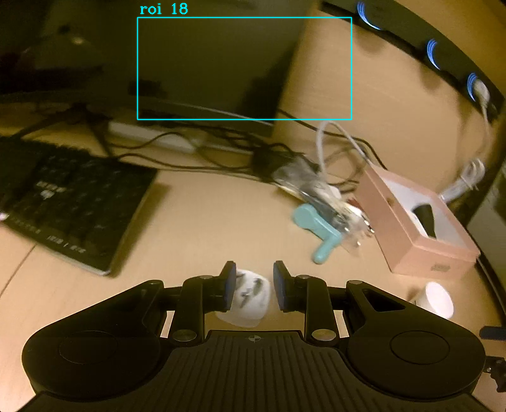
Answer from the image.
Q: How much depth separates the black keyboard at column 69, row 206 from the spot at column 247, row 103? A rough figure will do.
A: 8 centimeters.
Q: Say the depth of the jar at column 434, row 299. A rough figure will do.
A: 20 centimeters.
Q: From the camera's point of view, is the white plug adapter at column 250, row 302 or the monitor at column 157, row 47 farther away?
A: The monitor.
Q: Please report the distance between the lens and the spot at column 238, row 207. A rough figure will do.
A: 31 centimeters.
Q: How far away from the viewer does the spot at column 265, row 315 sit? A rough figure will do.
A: 19 centimeters.
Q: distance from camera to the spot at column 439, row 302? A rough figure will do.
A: 20 centimeters.
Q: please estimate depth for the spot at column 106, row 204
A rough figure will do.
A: 20 centimeters.
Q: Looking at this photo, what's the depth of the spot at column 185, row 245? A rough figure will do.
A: 23 centimeters.
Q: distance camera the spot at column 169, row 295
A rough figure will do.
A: 9 centimeters.
